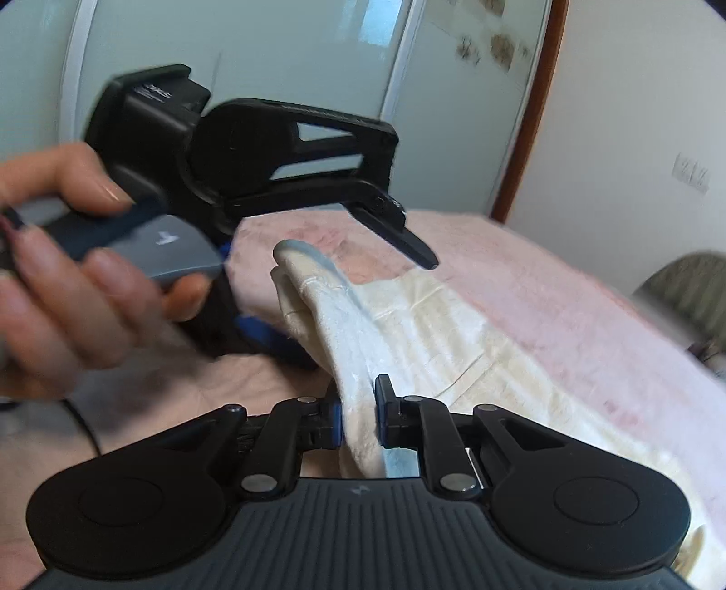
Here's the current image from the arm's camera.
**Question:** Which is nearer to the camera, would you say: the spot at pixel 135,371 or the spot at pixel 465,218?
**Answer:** the spot at pixel 135,371

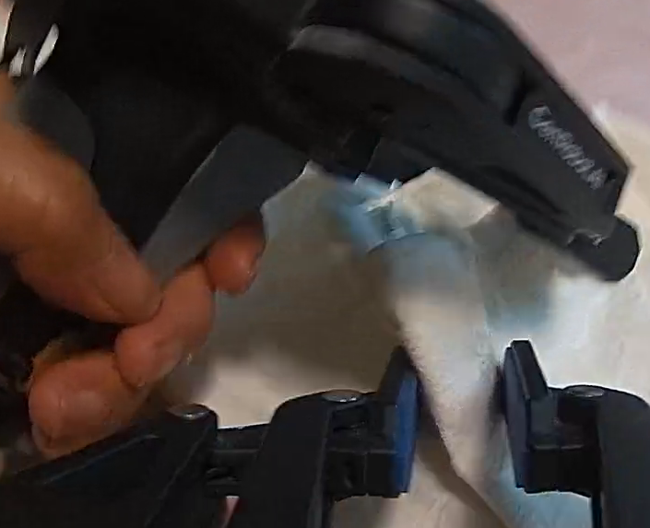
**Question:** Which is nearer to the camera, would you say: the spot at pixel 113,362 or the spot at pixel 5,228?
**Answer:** the spot at pixel 5,228

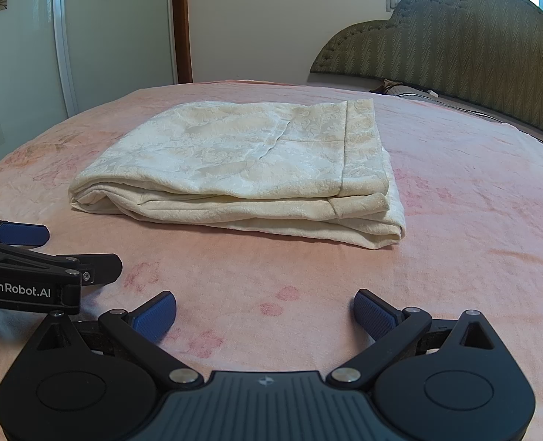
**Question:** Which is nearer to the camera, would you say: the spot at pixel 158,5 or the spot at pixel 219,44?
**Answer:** the spot at pixel 158,5

